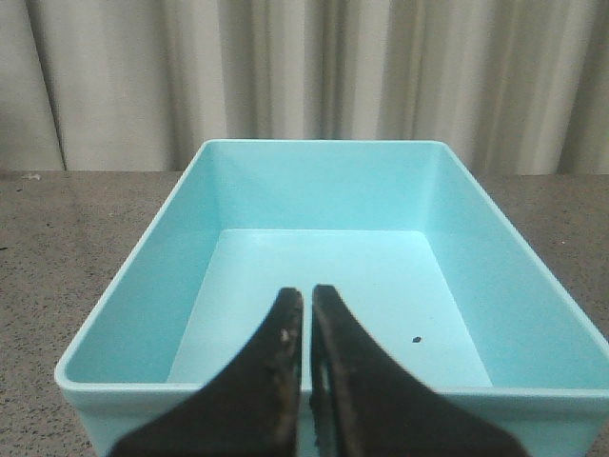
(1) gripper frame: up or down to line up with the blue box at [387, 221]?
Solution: down
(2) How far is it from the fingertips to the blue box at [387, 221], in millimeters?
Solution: 387
